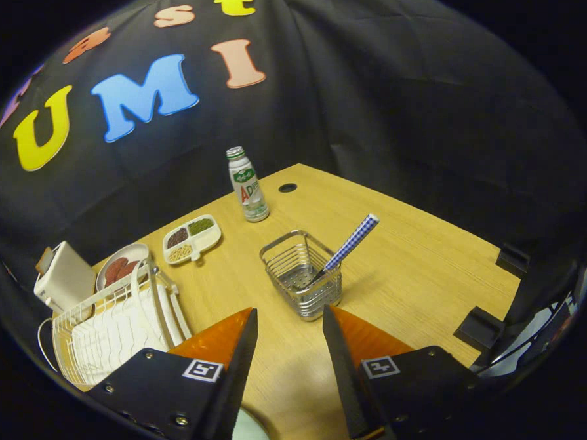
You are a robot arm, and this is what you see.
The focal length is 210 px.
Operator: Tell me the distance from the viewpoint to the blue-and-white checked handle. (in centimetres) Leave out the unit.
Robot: 21.2
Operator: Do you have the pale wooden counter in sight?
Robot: Yes
